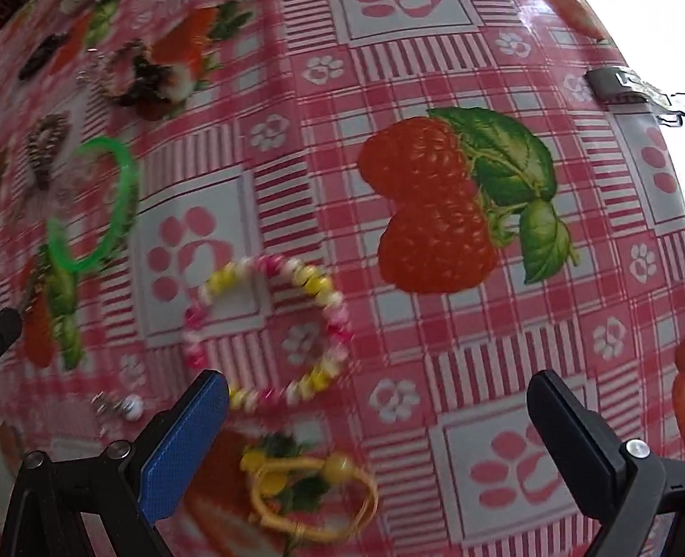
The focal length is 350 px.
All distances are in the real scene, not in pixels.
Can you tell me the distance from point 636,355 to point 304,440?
0.506 ft

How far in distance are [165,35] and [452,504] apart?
309 mm

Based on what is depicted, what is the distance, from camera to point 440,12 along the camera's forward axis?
0.470 ft

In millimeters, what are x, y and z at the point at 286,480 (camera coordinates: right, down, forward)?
(-26, 86, 133)

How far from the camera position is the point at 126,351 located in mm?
156

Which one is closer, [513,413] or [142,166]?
[513,413]

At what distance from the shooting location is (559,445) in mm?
77

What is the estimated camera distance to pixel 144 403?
15.2 cm

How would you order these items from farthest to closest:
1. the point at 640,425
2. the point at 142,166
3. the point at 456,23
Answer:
the point at 142,166 → the point at 456,23 → the point at 640,425

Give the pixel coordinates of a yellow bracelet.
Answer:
(340, 468)

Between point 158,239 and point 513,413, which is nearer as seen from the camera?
point 513,413

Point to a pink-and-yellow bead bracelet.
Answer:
(323,283)

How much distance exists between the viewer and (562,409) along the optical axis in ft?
0.255

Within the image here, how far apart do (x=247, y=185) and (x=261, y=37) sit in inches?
3.52

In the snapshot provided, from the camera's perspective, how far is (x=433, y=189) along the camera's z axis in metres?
0.137

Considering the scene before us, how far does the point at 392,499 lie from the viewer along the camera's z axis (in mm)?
130

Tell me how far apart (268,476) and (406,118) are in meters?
0.165

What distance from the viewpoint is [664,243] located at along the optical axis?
119 millimetres

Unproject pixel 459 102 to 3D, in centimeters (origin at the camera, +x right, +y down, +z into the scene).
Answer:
(5.1, -7.9, 13.8)
